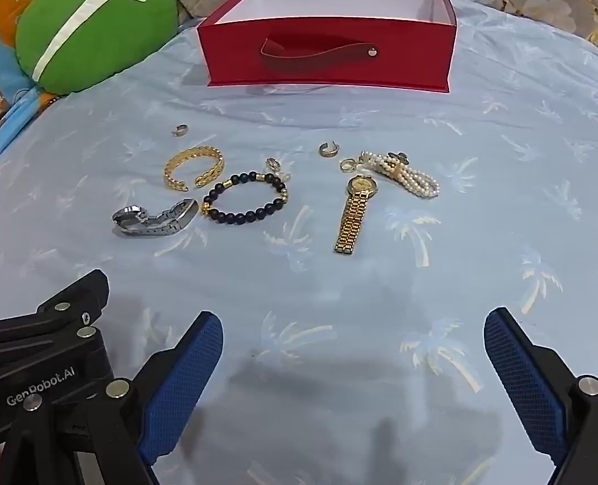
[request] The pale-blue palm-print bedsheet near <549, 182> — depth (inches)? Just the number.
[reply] 10.3
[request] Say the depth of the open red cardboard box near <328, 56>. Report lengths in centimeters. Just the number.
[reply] 35.6
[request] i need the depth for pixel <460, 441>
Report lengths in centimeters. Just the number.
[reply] 14.9
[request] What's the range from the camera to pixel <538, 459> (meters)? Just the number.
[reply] 0.130
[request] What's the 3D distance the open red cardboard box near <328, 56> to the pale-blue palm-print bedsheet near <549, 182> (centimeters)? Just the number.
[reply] 27.5
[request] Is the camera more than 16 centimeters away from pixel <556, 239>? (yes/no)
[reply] Yes.
